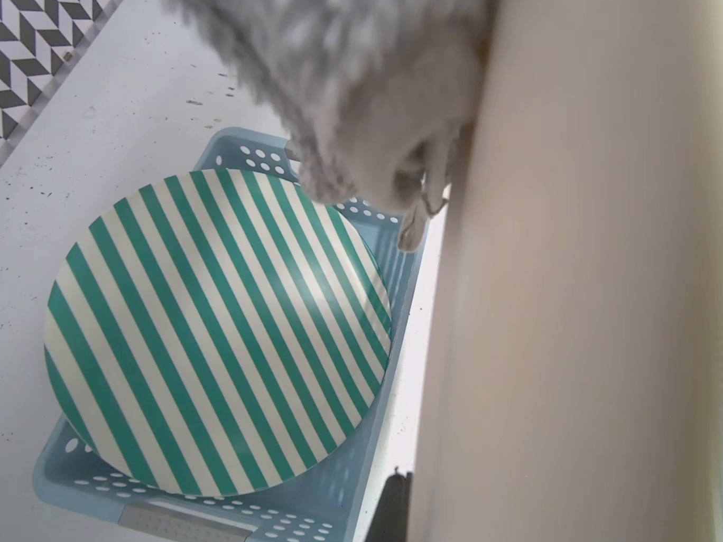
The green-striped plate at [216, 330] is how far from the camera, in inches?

11.5

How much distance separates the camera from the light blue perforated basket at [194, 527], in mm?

300

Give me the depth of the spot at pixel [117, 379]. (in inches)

10.5

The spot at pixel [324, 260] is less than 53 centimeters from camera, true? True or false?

True

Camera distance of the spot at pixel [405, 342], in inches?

13.6

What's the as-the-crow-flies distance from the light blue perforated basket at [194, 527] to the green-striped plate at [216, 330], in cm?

15.3

